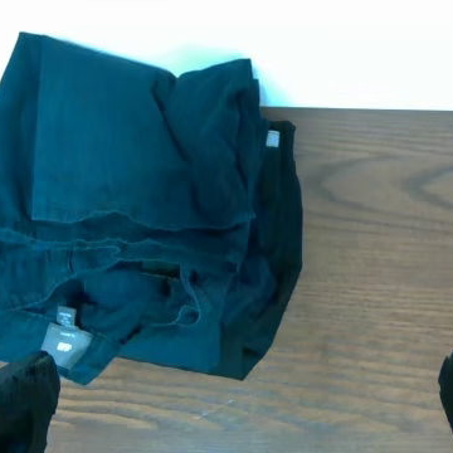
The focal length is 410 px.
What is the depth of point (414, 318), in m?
0.41
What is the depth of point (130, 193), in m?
0.32
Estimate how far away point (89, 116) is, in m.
0.34
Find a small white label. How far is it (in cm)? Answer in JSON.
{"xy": [274, 134], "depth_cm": 41.4}
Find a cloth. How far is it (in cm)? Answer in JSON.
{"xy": [128, 222], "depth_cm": 31.9}
